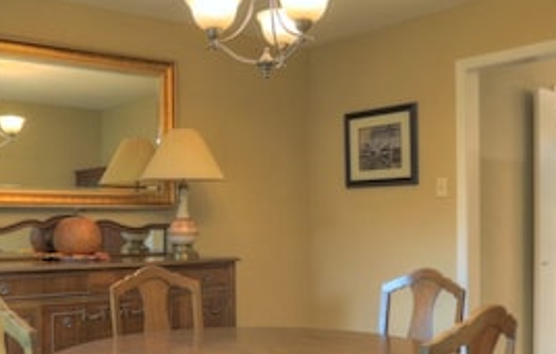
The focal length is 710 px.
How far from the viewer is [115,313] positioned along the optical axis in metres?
2.72

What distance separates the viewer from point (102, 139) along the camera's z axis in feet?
12.7

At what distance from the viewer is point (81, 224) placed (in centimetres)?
350

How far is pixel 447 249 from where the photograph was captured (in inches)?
157

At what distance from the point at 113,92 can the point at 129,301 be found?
4.03ft

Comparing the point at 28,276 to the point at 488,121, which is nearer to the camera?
the point at 28,276

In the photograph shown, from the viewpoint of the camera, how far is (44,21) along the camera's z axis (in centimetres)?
368

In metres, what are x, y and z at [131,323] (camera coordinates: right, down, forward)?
(-0.69, 0.70, 3.29)

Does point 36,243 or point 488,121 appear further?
point 488,121

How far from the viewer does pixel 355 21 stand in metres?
4.23

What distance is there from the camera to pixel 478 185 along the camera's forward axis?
4002 mm

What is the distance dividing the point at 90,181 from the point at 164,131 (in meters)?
0.53

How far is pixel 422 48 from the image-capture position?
13.7 feet

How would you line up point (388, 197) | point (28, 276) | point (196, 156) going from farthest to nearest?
point (388, 197) > point (196, 156) > point (28, 276)

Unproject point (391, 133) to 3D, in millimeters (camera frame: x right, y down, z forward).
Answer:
(671, -255, 4304)

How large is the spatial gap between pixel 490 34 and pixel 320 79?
127 cm

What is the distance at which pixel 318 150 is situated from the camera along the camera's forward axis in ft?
15.6

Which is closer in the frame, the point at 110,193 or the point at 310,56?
the point at 110,193

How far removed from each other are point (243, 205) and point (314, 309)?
89 centimetres

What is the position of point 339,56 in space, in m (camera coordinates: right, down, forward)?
(0.39, -0.77, 4.65)

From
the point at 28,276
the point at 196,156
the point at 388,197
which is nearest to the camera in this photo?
the point at 28,276

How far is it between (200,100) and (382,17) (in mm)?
1165

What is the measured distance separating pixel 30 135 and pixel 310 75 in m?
1.99
